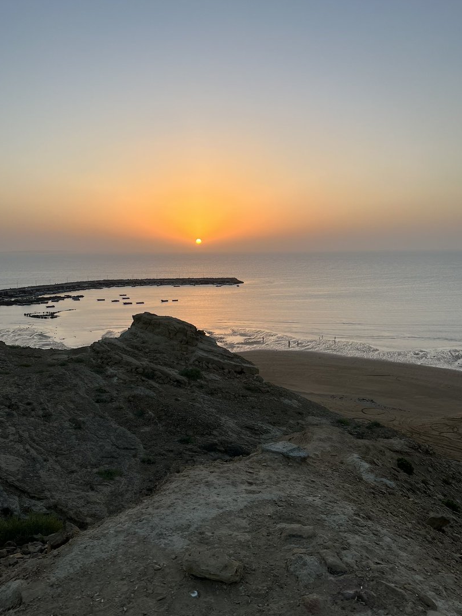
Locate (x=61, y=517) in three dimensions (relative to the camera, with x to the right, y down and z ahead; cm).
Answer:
(-470, 580, 1227)

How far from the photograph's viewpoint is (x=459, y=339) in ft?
193

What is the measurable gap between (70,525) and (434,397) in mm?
32959

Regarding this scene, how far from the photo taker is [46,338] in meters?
59.4

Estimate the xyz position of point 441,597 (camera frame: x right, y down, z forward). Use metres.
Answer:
(3.57, 4.94, 7.60)

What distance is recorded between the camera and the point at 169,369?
24782 mm

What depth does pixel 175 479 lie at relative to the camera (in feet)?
41.5

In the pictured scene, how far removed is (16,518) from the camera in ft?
38.2

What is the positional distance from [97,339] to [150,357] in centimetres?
3565

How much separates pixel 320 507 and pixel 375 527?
1280 mm

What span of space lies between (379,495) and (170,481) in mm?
5860

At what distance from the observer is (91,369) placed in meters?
23.8

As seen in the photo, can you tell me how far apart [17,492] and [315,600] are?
10001 mm

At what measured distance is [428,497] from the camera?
1394cm

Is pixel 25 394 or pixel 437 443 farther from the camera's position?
pixel 437 443

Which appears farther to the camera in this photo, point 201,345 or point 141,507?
point 201,345

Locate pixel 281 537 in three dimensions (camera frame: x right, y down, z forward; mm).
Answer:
(1015, 4625, 8956)

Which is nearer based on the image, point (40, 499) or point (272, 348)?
point (40, 499)

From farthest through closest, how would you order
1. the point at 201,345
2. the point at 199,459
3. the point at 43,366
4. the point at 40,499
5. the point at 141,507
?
the point at 201,345 > the point at 43,366 > the point at 199,459 > the point at 40,499 > the point at 141,507

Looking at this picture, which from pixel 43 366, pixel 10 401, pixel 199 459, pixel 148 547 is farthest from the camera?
pixel 43 366

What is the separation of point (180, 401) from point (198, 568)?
43.4 ft

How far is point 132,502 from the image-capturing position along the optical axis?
13.4 m

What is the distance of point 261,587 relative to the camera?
293 inches
